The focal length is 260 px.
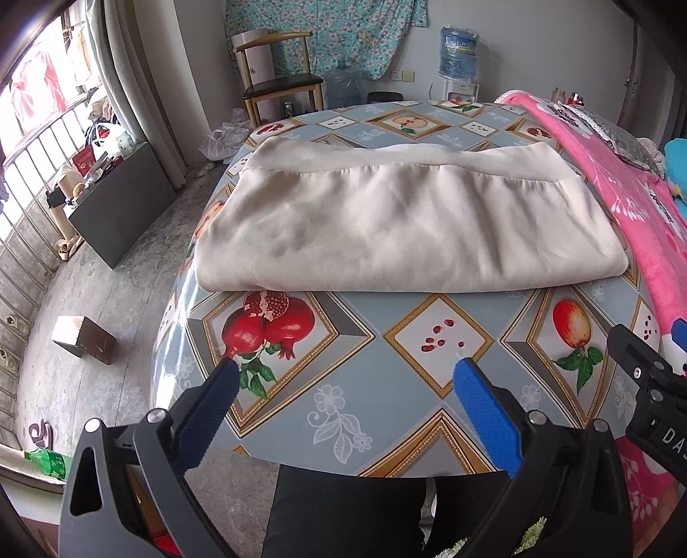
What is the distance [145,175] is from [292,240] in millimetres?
1328

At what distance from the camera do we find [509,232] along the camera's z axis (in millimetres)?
219

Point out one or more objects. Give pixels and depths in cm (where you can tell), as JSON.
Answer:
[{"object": "small box", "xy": [84, 339]}, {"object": "folded cream garment", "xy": [399, 228], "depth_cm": 22.9}]

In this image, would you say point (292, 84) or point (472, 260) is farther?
point (292, 84)

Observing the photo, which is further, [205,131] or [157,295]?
[205,131]

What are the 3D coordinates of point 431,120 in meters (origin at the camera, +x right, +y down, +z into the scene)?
(0.185, -0.353, 0.449)

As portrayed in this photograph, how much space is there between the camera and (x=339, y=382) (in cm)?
18.6

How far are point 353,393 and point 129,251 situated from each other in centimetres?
144.8

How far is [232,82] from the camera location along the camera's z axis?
1.264 meters

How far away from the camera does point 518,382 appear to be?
6.59 inches

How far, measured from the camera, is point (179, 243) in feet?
3.293

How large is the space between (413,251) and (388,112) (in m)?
0.451

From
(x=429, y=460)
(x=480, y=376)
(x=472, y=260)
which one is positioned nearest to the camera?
(x=480, y=376)

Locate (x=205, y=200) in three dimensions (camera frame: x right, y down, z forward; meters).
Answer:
(-0.707, -0.449, 1.163)

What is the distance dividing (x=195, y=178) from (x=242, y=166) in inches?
49.92

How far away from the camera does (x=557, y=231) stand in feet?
0.723

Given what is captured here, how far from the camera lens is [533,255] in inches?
7.84

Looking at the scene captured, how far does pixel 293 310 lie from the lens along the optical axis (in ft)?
0.741
